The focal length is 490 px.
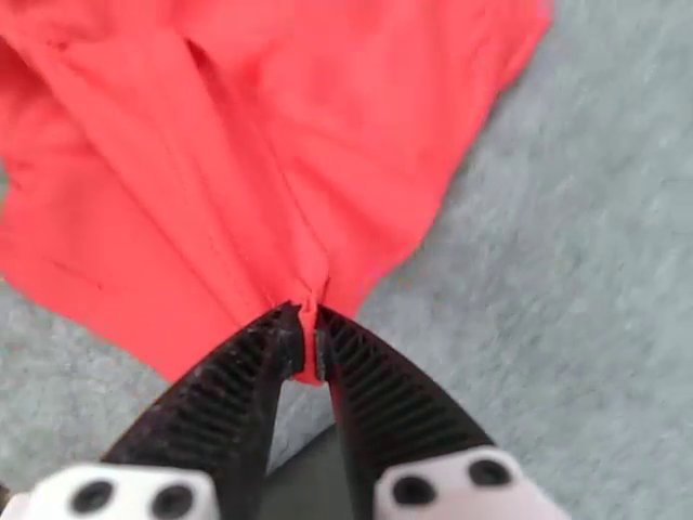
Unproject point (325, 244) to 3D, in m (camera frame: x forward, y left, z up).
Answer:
(0.190, 0.006, 0.003)

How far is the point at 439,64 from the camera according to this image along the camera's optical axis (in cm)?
19.9

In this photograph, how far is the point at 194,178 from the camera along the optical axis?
17.5 cm

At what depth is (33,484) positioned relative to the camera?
7.91 inches

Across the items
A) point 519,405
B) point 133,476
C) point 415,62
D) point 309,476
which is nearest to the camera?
point 133,476

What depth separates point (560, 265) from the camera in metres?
0.242

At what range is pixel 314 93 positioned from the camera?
19.2 centimetres

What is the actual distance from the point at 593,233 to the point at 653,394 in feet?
0.347

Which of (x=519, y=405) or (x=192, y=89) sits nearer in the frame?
(x=192, y=89)

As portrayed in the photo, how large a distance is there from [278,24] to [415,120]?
64 millimetres

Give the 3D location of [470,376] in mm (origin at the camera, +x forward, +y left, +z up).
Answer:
(243, -64, -61)

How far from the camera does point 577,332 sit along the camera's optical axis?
253 millimetres

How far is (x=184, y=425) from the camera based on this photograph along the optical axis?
8.9 cm

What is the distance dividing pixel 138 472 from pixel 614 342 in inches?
10.05

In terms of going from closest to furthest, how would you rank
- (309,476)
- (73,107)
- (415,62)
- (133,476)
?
(133,476) < (73,107) < (415,62) < (309,476)

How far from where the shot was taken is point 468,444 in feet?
0.280

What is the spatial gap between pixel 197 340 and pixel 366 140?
10.3 cm

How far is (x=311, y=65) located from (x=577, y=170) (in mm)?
135

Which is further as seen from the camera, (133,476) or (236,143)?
(236,143)

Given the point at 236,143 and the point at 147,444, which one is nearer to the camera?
the point at 147,444

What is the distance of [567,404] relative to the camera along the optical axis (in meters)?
0.261

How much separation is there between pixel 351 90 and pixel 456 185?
0.065m

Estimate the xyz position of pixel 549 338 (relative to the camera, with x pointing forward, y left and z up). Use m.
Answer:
(0.249, -0.106, -0.043)
